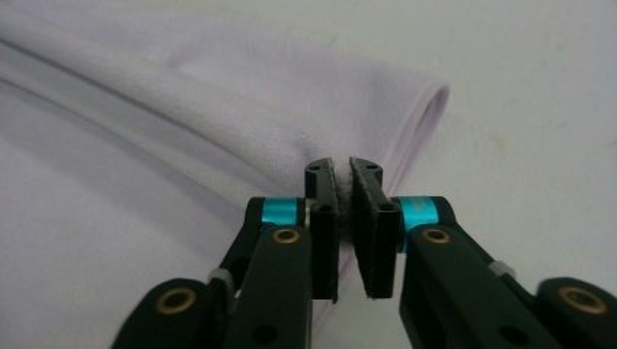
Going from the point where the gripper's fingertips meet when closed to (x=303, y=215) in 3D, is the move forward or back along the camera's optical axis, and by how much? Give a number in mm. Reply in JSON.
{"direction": "back", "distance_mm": 30}

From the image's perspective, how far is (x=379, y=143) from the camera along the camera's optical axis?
144 millimetres

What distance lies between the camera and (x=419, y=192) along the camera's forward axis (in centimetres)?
15.4

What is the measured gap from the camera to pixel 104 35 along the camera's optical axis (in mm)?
211

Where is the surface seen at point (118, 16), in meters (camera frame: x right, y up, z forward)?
(-0.131, 0.109, 0.217)

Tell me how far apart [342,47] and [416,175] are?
0.378ft

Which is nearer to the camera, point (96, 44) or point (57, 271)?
point (57, 271)

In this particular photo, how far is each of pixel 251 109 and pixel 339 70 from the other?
57mm

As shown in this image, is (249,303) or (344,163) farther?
(344,163)

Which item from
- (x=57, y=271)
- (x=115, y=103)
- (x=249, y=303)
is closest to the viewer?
(x=249, y=303)

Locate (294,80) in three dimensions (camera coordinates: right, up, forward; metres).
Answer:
(-0.008, 0.053, 0.181)

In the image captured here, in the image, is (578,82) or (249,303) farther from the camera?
(578,82)

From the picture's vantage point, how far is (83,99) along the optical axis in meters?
0.189

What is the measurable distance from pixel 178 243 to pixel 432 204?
0.122 metres

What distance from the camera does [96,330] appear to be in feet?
0.442

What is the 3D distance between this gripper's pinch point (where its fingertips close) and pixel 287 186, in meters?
0.025

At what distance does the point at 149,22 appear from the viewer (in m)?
0.214

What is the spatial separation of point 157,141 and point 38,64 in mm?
112

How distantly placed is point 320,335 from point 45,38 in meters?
0.231

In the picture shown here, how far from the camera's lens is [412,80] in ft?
0.479

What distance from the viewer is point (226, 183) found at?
150mm

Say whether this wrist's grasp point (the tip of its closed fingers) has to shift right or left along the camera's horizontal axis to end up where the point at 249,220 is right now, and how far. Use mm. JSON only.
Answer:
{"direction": "left", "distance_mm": 24}

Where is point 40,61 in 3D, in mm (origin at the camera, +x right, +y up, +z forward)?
(-170, 71, 200)

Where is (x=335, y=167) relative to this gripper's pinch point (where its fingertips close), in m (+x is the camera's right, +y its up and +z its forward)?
(0.001, 0.009, 0.005)

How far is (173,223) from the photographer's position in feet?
0.525

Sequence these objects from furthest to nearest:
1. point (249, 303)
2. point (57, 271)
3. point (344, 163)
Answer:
point (57, 271) > point (344, 163) > point (249, 303)

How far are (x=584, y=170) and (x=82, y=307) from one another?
0.242 m
